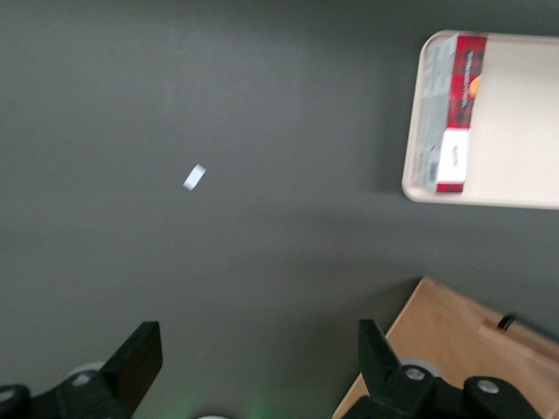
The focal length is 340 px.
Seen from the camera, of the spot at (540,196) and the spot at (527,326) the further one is the spot at (540,196).
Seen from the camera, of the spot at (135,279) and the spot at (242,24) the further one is the spot at (135,279).
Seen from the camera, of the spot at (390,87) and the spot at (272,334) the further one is the spot at (272,334).
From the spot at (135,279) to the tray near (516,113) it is 0.72 meters.
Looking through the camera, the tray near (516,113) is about 0.55 meters away.
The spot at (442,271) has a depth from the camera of 0.62 meters.
